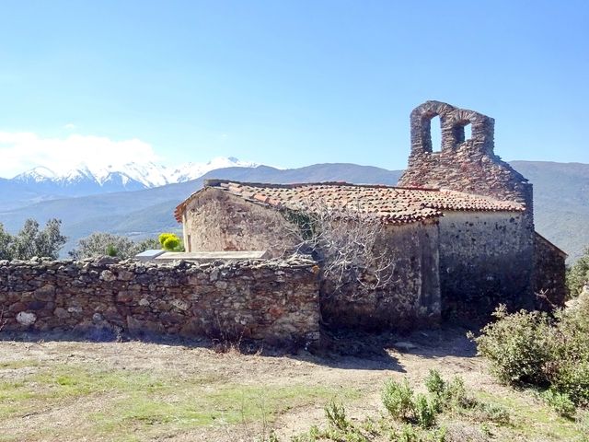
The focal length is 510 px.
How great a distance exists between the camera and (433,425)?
5.60m

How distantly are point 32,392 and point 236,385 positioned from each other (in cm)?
247

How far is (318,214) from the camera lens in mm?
11531

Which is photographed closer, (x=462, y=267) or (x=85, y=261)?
(x=85, y=261)

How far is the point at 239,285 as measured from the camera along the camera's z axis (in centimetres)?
885

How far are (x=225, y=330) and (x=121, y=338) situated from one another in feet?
5.77

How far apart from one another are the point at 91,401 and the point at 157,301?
3164 millimetres

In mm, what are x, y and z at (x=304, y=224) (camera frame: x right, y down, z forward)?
(222, 74, 11617)

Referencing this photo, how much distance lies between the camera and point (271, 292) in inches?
346

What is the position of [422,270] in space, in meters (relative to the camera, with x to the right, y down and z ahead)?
(2.95, 1.13, 11.63)

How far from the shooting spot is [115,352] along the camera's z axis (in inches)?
312

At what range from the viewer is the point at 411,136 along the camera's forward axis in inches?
725

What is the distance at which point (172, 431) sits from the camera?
201 inches

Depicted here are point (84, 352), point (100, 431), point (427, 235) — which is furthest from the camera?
point (427, 235)

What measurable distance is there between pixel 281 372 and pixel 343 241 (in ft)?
13.7

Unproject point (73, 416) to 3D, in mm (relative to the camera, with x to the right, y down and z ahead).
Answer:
(-2350, 2077, 5367)

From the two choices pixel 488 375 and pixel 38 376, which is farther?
pixel 488 375

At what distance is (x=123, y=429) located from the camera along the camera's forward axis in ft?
16.7

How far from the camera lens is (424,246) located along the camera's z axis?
11.7 metres

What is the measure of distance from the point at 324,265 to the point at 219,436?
6.28 m

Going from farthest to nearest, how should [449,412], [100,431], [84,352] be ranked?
[84,352]
[449,412]
[100,431]

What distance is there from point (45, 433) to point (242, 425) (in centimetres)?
193

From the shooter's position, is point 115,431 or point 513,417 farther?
point 513,417
